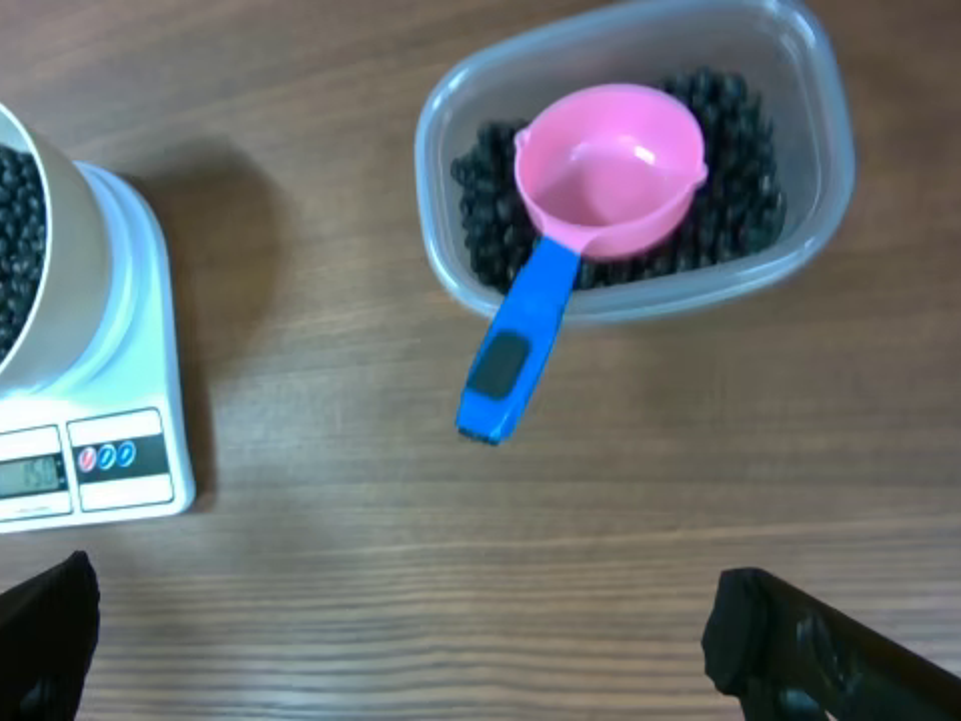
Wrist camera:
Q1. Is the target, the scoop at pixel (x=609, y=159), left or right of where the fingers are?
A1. Right

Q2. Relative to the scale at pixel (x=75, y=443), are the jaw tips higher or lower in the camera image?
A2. Lower

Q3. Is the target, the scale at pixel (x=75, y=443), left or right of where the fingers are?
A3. Left

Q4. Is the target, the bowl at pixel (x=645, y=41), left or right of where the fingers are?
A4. Right

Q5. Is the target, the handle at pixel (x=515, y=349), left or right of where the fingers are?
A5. Right

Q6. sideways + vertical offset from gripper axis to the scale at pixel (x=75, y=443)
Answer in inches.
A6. Left by 8.0 inches, down by 5.2 inches

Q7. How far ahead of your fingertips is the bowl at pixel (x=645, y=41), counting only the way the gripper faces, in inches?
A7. Approx. 8.7 inches

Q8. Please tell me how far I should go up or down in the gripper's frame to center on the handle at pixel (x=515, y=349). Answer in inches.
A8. Down by 1.0 inches

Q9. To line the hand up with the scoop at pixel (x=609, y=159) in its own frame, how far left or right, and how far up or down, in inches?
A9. Right by 3.4 inches, up by 1.3 inches

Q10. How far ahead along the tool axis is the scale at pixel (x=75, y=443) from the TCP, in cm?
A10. Approx. 25.4 centimetres

